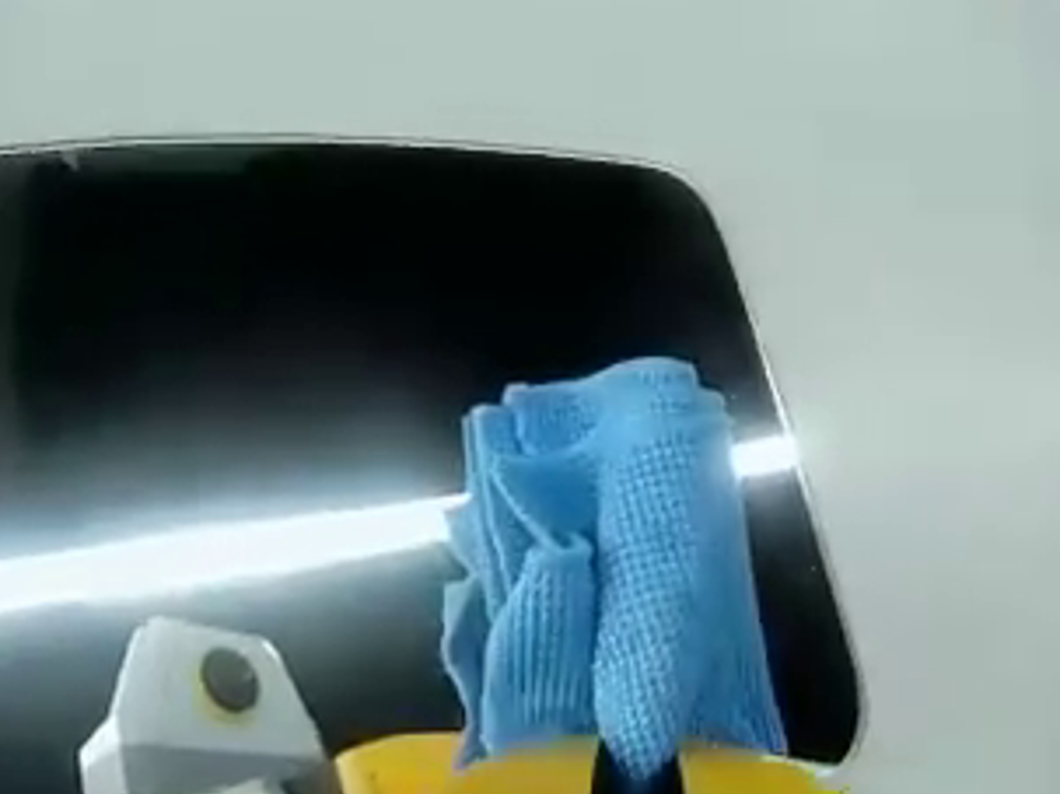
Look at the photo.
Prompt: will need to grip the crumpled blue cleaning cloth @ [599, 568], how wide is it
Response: 0.057 meters.

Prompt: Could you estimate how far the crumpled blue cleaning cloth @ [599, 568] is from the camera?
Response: 0.128 meters.

